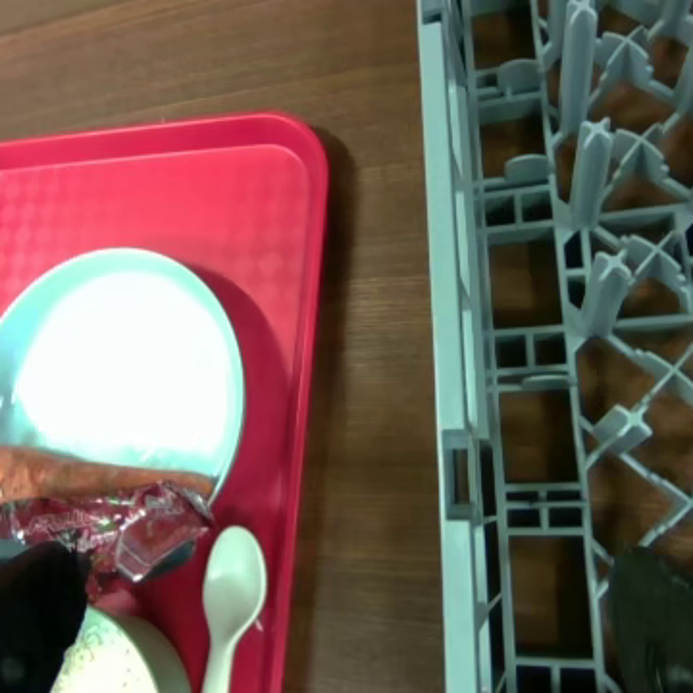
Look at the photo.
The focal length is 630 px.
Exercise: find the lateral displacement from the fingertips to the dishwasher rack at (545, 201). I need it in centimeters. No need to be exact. Maybe 10 centimeters to the right.
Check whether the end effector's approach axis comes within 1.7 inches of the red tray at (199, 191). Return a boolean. false
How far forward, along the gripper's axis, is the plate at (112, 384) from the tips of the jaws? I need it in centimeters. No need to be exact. Something like 25 centimeters.
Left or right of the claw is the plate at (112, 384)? Going by the photo, left.
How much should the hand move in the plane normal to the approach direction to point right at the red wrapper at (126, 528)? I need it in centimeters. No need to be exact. Go 11 centimeters to the left and 14 centimeters down.
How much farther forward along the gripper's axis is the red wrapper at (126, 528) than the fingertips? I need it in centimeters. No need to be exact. About 17 centimeters along the axis.
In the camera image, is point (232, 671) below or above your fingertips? In the camera image, point (232, 671) is below the fingertips.
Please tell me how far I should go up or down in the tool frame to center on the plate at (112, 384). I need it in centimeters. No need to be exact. The gripper's vertical error to the plate at (112, 384), expressed in its own frame, is 10 centimeters down.
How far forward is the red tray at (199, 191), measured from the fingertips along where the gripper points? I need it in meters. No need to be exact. About 0.31 meters.
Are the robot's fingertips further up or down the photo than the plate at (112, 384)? The robot's fingertips are further down in the photo.
